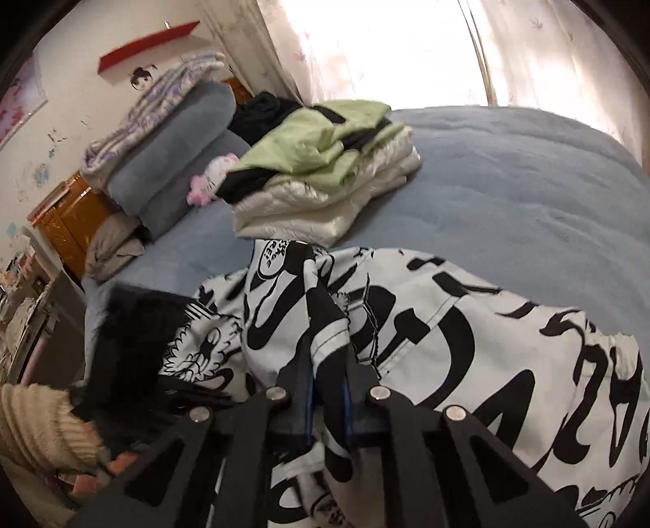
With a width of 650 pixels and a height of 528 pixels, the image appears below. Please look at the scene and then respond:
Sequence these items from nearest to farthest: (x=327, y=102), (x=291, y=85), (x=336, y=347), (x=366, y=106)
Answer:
(x=336, y=347) → (x=366, y=106) → (x=327, y=102) → (x=291, y=85)

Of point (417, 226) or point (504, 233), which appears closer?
point (504, 233)

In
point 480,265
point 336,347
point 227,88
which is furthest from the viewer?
point 227,88

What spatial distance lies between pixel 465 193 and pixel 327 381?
34.7 cm

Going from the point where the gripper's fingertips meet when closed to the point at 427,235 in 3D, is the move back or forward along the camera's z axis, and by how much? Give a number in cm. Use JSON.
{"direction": "forward", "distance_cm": 15.3}

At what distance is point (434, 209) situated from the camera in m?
0.314

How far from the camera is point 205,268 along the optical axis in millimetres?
461

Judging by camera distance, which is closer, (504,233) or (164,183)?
(504,233)

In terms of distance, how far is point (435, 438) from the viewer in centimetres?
6.3

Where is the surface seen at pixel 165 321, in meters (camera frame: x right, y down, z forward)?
(-0.093, 0.024, 0.120)

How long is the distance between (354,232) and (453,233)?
0.138m

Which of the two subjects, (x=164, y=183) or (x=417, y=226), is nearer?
(x=417, y=226)

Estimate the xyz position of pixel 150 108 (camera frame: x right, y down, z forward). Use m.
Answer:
(-0.592, -0.582, 0.519)

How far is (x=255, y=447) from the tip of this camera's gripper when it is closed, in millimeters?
78

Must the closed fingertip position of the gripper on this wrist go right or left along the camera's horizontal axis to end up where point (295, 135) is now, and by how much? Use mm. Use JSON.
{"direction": "left", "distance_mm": 43}

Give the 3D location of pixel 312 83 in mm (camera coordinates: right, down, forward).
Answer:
(-72, -1082, 1041)

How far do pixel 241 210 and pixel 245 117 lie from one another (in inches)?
39.05

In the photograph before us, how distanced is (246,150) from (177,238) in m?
0.535

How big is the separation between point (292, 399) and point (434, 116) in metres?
0.895

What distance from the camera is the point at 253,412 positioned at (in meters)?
0.068

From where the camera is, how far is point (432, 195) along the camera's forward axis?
1.112ft

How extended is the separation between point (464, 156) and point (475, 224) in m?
0.231

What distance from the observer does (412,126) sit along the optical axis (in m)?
0.602

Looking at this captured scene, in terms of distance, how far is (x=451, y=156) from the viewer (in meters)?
0.405

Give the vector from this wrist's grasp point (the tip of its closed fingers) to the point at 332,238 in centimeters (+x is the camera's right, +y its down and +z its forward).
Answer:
(0.8, -9.1, 19.1)

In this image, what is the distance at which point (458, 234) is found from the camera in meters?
0.264

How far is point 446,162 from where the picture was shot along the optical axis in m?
0.395
